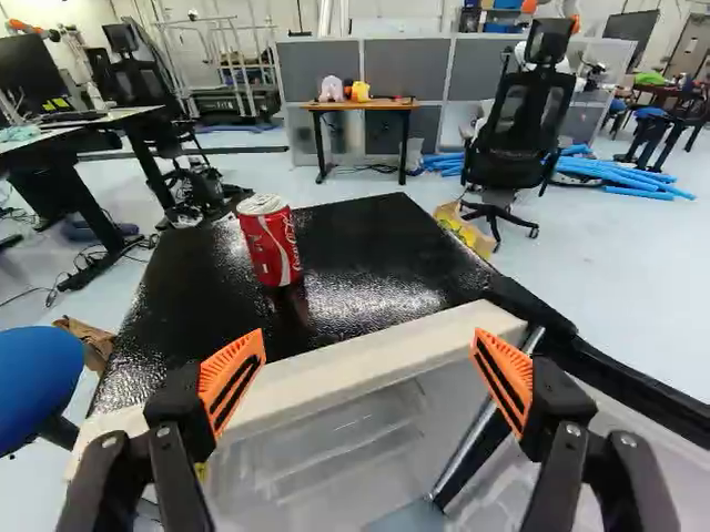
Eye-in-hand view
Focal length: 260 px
### In the actual world, point (97, 470) is how far from point (612, 157), in inches? Don't use digits.
One hundred eighty-six inches.

### Compute the depth of point (324, 341) in camera coordinates. Give it in inches. Don't use digits.
Eleven inches.

### Tell me the distance from the viewpoint to point (331, 360). Give it in inches. Don't use digits.
Ten inches.

### Who's closer to the camera, point (612, 157) or point (646, 164)?
Point (646, 164).

### Is point (305, 147) nearer to the point the photo was taken from than point (490, 336)?
No.

